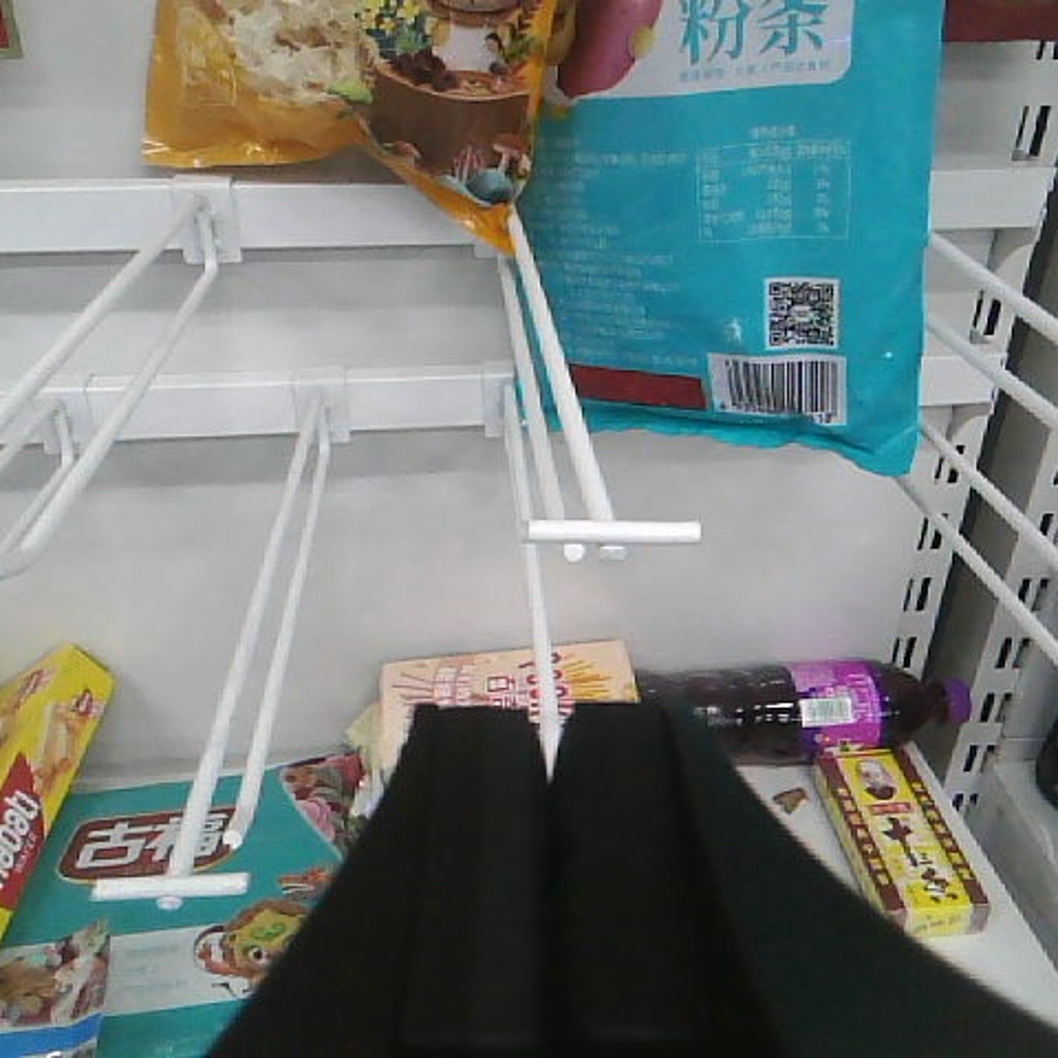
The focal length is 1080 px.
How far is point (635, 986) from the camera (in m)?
0.07
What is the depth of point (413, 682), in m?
0.65
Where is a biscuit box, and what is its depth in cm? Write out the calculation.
Location: (911, 869)
Edges: (852, 752), (943, 933)
Apparent size = √((943 - 852)² + (933 - 752)²) = 203 px
True size ≈ 11.9 cm
Distance = focal length · true size / apparent size = 1080 · 11.9 / 203 = 63.3 cm
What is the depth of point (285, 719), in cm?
68.5
